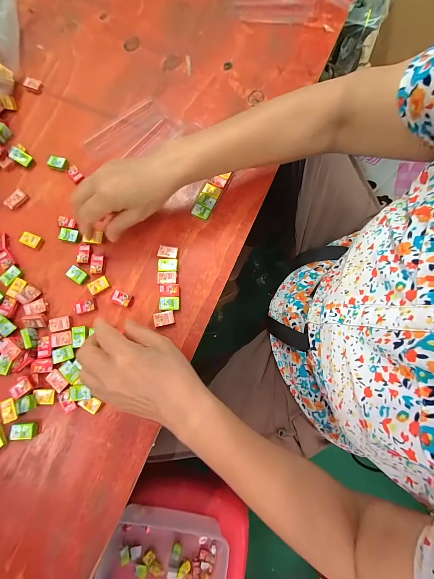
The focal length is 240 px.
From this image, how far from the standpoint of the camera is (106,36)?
0.40 meters

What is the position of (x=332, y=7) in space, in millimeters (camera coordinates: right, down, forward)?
(197, -480, 411)

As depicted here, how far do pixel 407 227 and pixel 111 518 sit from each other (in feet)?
1.40

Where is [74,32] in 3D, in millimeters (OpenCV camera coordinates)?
(-236, -427, 402)

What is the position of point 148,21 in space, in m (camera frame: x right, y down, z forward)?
(-0.116, -0.453, 0.408)

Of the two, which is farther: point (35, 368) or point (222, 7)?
point (222, 7)

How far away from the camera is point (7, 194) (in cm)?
34.3

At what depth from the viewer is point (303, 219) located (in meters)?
0.47

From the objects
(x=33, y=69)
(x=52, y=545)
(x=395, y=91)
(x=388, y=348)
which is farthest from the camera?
(x=33, y=69)

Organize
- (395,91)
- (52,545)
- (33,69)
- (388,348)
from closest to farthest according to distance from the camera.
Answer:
(388,348), (395,91), (52,545), (33,69)

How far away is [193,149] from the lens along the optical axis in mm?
261

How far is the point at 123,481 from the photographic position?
280mm

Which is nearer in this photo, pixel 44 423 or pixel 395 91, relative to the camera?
pixel 395 91

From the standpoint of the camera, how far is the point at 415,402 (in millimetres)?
173

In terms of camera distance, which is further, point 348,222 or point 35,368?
point 348,222

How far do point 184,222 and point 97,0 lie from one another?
43.7 cm

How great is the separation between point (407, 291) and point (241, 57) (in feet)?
1.46

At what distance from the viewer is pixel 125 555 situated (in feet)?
1.64

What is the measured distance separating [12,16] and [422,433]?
2.399ft

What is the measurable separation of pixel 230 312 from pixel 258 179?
2.296 ft

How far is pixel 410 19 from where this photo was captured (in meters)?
0.51

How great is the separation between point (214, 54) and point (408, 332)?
1.620 feet

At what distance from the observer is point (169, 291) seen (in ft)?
1.03
